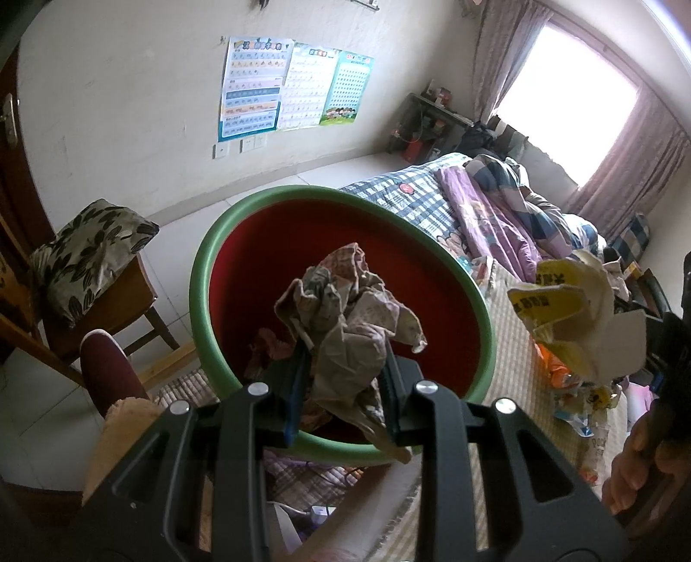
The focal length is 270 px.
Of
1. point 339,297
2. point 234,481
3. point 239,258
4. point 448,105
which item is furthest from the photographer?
point 448,105

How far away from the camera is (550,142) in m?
1.831

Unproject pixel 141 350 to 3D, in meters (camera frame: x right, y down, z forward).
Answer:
(-0.782, 0.306, 0.771)

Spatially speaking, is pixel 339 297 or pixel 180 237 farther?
pixel 180 237

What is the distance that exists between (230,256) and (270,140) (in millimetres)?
1535

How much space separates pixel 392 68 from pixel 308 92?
0.908 metres

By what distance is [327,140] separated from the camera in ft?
6.132

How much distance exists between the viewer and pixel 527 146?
2.011 meters

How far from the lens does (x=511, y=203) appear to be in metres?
1.302

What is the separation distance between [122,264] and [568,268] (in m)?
0.845

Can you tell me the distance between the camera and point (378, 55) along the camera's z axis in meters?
1.497

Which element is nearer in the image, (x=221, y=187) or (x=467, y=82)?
(x=221, y=187)

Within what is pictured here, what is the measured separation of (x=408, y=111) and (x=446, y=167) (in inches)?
55.99

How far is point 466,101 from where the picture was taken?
2.190 meters

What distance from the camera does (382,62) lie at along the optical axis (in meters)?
1.581

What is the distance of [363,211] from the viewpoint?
27.6 cm

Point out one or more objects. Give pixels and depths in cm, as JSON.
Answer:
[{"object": "bin", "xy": [242, 233], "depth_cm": 20.6}]

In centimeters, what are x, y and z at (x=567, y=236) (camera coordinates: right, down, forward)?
(126.3, -19.7, 110.1)
